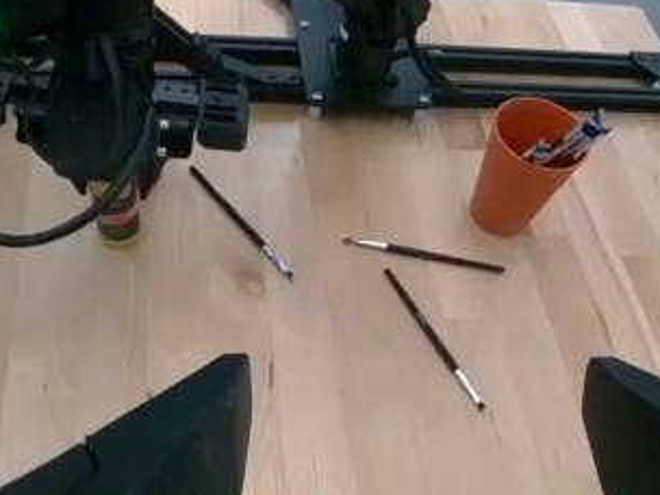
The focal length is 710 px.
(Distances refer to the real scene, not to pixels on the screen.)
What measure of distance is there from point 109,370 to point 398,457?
0.22m

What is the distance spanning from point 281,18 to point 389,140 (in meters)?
0.19

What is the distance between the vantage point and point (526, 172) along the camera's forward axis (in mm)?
559

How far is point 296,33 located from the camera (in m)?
0.72

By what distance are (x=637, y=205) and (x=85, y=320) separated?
0.52 m

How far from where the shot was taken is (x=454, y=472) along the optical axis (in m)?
0.50

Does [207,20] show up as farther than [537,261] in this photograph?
Yes

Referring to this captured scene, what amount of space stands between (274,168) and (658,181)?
39.3 cm

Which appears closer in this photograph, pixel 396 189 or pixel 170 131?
pixel 170 131

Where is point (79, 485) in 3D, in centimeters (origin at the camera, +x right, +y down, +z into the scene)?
(-2.3, 2.2, 6.6)

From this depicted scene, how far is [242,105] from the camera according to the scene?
478 millimetres

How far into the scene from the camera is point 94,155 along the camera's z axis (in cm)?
42.3

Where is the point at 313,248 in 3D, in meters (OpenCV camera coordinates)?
(-0.013, 0.001, 0.600)

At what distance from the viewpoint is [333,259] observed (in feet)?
1.95

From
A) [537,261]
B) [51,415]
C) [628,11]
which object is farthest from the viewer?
[628,11]

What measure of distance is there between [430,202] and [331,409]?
0.23 m

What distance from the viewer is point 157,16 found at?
60.3 cm

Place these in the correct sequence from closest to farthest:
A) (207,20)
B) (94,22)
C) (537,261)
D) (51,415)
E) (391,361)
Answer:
(94,22)
(51,415)
(391,361)
(537,261)
(207,20)

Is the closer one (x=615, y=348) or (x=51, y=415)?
(x=51, y=415)

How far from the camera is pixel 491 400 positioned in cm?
54.0

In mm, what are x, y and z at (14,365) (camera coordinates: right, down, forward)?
(-223, 84, 504)

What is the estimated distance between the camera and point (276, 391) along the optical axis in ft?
1.70

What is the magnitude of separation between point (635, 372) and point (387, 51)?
60.9 cm
